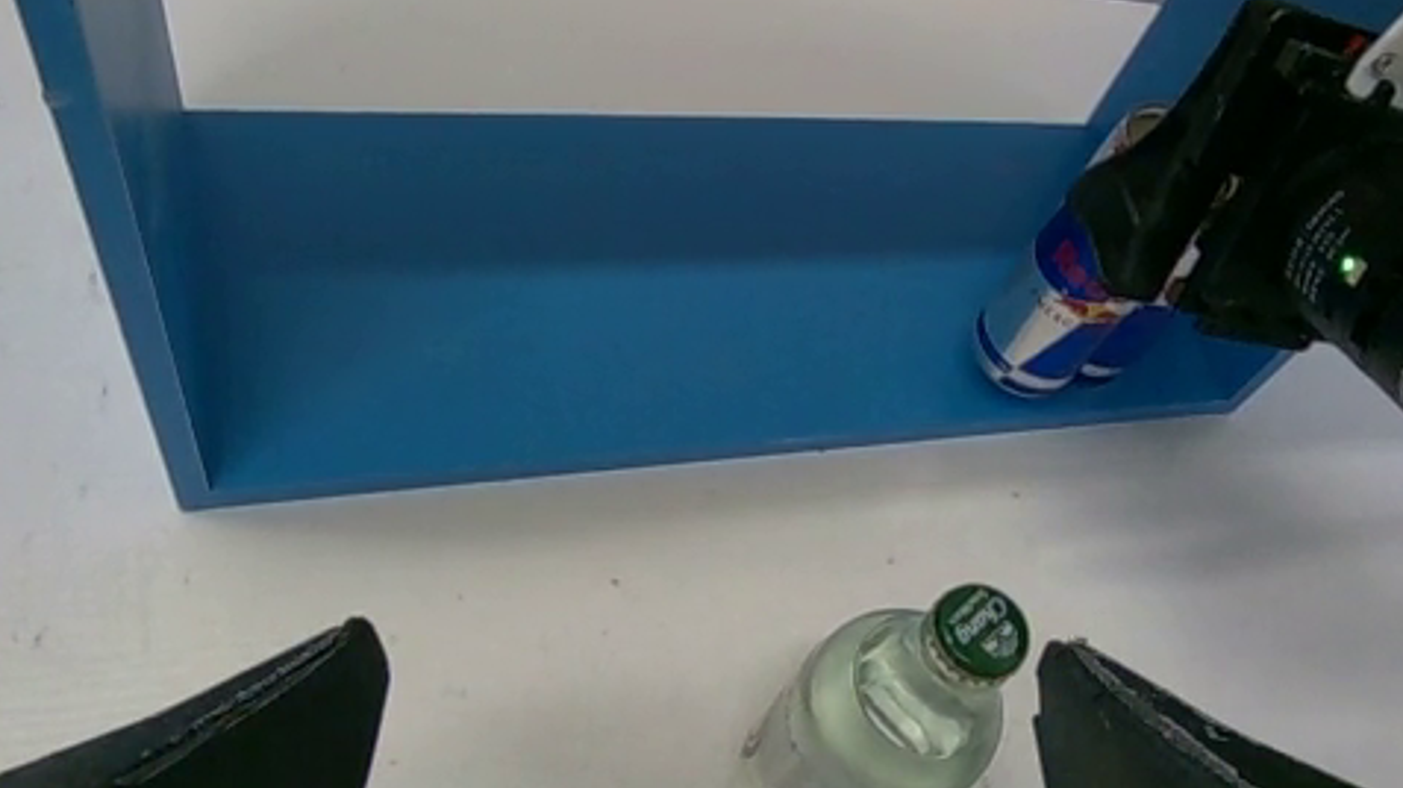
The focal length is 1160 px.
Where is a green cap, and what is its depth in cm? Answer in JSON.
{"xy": [980, 633], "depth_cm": 30.1}
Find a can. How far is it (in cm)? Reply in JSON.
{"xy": [1054, 313], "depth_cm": 50.5}
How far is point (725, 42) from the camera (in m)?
0.645
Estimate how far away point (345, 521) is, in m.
0.449
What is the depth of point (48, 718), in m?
0.387
